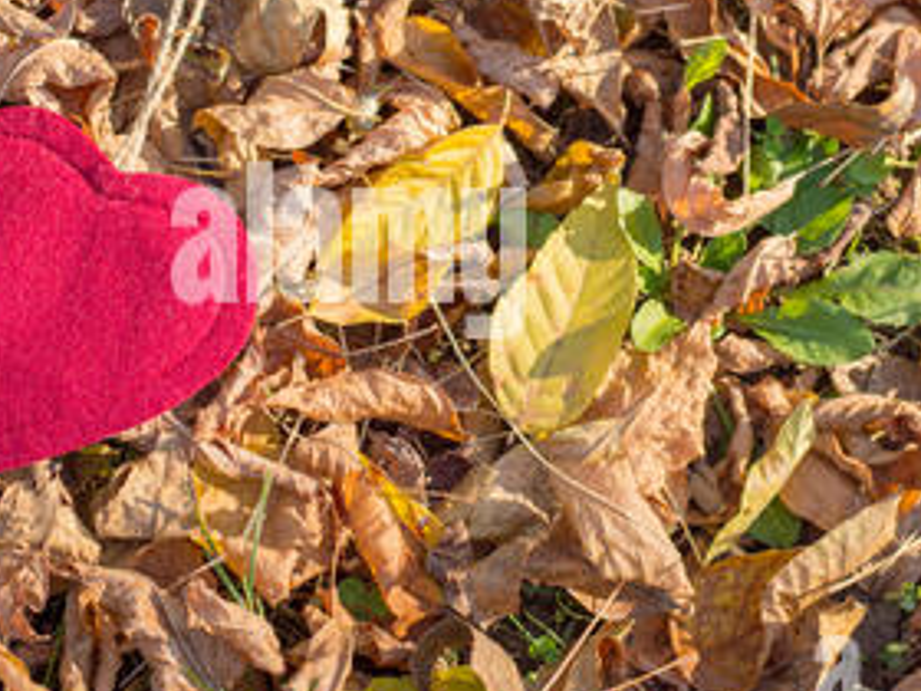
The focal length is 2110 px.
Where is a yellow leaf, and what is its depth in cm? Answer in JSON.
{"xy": [564, 317], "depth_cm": 59.6}
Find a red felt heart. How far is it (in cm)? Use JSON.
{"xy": [54, 291], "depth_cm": 56.3}
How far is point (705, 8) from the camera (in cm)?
63.2
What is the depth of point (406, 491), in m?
0.596
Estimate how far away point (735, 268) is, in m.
0.611
